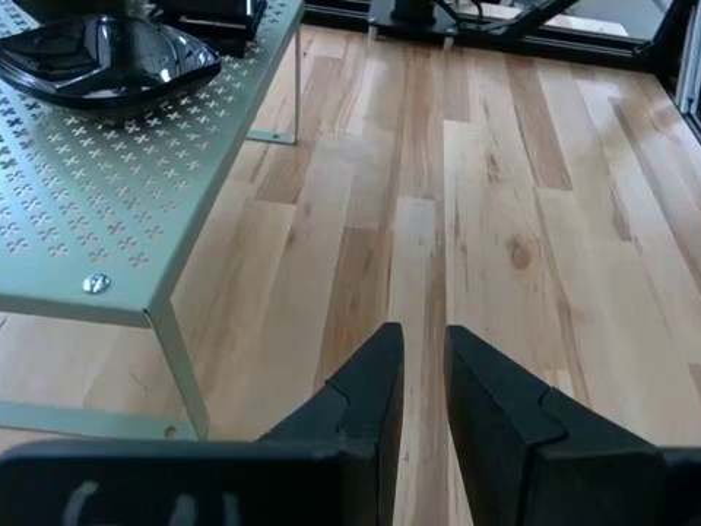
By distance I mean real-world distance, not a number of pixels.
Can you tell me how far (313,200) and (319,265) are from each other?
0.250ft

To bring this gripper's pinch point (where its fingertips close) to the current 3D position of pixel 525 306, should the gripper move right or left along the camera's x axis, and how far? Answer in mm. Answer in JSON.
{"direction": "right", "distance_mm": 119}

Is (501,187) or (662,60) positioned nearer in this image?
(501,187)

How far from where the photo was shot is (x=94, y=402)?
0.970ft

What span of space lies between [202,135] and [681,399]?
0.355 m

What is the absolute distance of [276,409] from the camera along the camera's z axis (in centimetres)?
29.7

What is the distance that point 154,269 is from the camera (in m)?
0.193

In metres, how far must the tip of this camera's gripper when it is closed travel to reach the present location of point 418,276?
0.271

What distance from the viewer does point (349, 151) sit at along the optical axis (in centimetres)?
48.4

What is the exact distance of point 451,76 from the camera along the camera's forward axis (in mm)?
610

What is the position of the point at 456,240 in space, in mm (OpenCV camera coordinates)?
(92, -20, 406)

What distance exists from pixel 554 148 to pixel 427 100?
0.524 feet

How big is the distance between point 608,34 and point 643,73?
0.086 m

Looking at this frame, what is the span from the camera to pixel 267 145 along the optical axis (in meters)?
0.480

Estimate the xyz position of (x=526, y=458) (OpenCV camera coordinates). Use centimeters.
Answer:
(2.3, 2.6, 6.0)

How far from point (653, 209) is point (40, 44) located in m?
0.508

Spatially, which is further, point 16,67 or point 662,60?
point 662,60

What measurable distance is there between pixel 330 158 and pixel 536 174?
0.213 metres

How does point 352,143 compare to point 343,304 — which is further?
point 352,143

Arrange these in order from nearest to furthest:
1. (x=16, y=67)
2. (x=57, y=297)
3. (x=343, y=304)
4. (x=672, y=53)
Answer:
(x=57, y=297) → (x=16, y=67) → (x=343, y=304) → (x=672, y=53)

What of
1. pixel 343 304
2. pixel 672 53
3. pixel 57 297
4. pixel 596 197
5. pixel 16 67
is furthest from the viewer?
pixel 672 53

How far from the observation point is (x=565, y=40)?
0.675 metres

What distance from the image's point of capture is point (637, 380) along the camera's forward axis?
321 millimetres

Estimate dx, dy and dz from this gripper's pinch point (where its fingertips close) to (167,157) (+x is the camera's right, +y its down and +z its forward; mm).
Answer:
(-109, -72, 133)

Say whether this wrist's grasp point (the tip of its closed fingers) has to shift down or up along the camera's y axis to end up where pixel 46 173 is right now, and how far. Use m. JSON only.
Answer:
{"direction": "up", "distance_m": 0.061}

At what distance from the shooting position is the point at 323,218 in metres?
0.415

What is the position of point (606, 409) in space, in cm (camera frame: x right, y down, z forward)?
(17.4, 10.0, 30.5)
